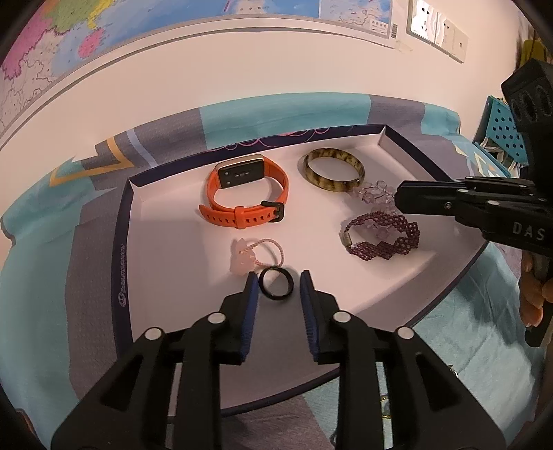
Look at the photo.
How much distance separates the camera from pixel column 293, row 111 (centimeters)? Just the number.
Answer:
25.0
How distant is pixel column 250, row 357 from pixel column 293, row 111 (centimeters)? Just the number.
Answer:
26.7
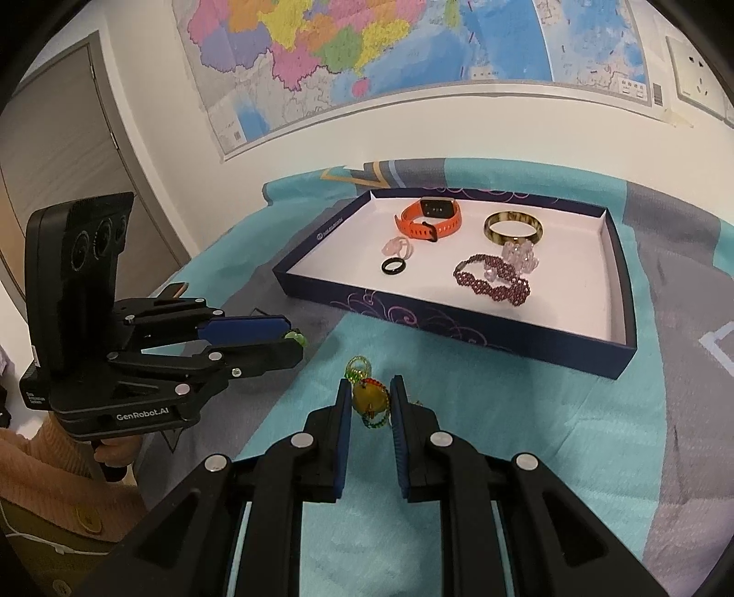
How much distance separates the camera from pixel column 464, row 447 (centimeters)? Just the number.
Answer:
7.4
How distant is pixel column 129, row 303 from pixel column 341, row 465 (centimeters)? Just the number.
Answer:
18.9
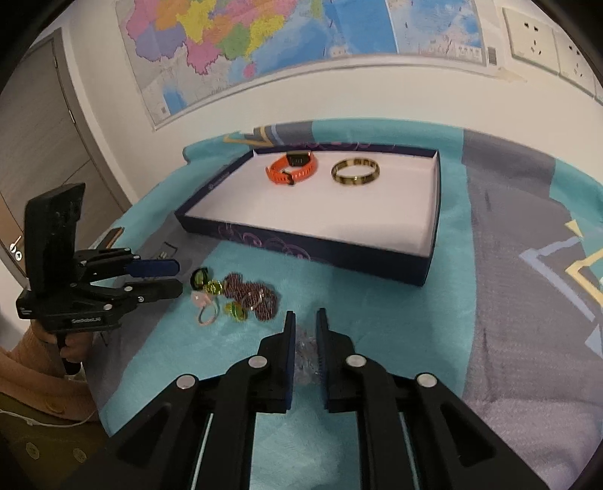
How much distance separates the camera from pixel column 119, row 219 (centimeters)? Just the number.
Answer:
43.2
How distant is pixel column 271, row 114 from pixel column 317, row 409 (centimeters)? Just the number.
Answer:
48.3
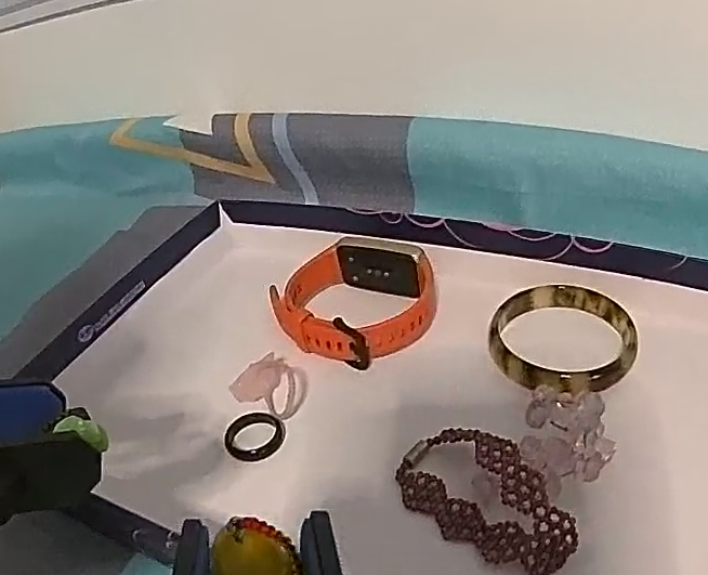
How much distance separates the camera from pixel column 543, row 480 (centimeters)? Just the number.
Answer:
19.2
How distant is pixel column 17, row 356 from pixel column 209, row 259 (centimeters)? Just the number.
Answer:
11.6
